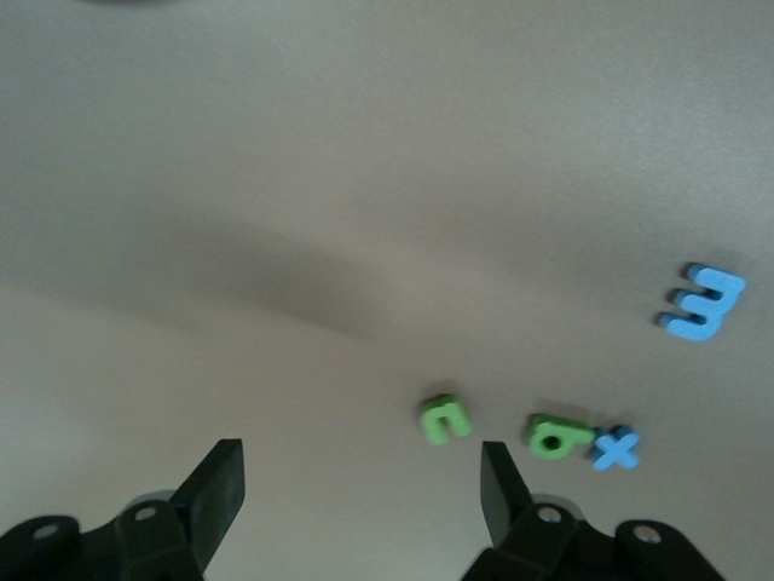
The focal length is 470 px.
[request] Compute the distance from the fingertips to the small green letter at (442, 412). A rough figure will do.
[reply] 4 inches from the fingertips.
